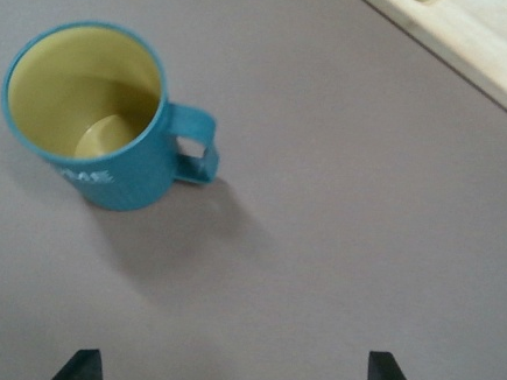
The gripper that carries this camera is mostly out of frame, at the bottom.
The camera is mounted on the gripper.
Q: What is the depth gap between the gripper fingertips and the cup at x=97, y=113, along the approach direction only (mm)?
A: 163 mm along the approach axis.
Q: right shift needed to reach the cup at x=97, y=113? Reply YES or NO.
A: NO
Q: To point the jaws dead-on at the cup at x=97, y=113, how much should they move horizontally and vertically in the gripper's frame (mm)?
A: Go 107 mm left and 114 mm up.
